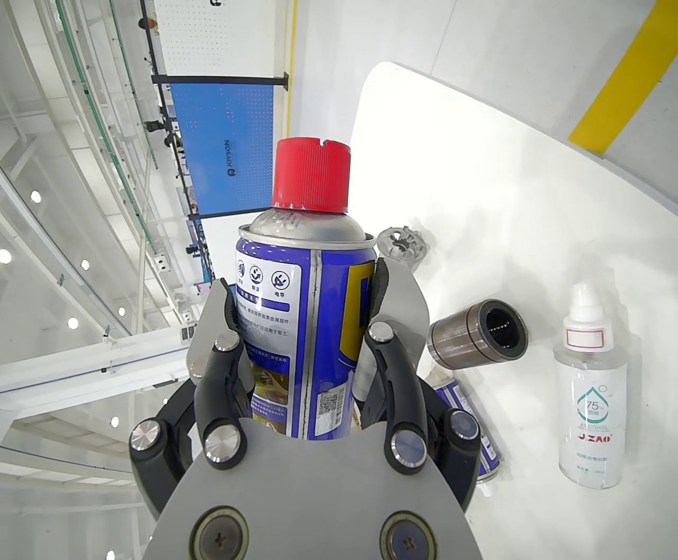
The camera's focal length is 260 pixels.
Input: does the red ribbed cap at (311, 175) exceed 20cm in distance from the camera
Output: No
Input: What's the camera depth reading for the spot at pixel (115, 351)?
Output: Approximately 372.5cm
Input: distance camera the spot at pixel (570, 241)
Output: Approximately 16.4cm
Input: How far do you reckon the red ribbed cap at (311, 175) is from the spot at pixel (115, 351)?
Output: Approximately 486.0cm
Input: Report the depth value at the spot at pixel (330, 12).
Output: Approximately 149.5cm
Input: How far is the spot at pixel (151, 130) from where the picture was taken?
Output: Approximately 437.9cm
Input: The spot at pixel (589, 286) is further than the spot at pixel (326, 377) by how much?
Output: Approximately 4.1cm
